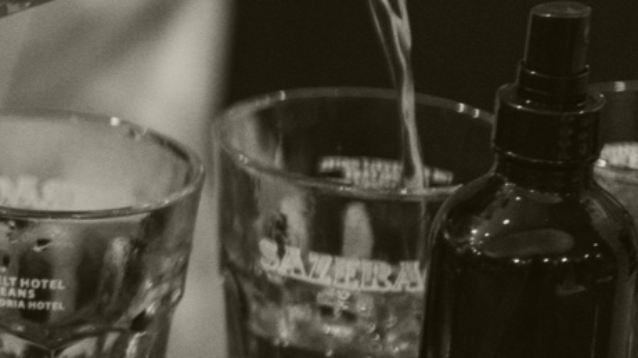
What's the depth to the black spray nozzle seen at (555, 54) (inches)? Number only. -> 29.7
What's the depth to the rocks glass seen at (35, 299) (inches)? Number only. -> 31.5
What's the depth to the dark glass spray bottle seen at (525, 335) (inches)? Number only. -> 30.2
